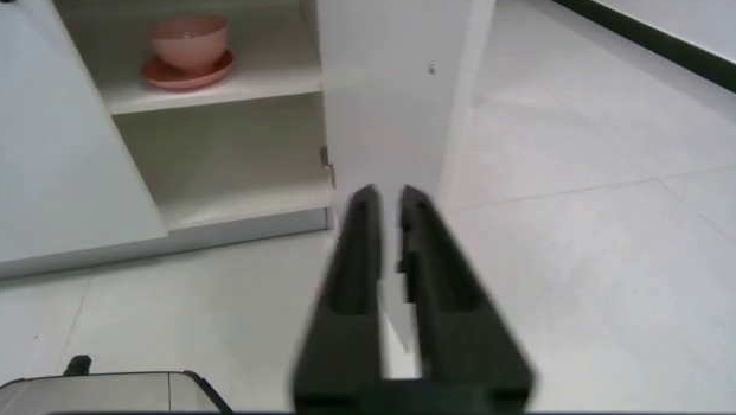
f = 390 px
Operator: How far off is the point at x=269, y=257 from whoever took this picture (cm)?
Robot: 89.8 centimeters.
Operator: I wonder if the point at x=273, y=332 is further away from the camera than the point at x=480, y=108. Reply YES or NO.
Robot: NO.
Operator: What's the distance to the point at x=87, y=167 from the camera position (cm)?
Robot: 66.5 centimeters.
Operator: Could you work out the distance between the point at x=269, y=257 and the point at x=87, y=167 (cm)?
Robot: 39.9 centimeters.
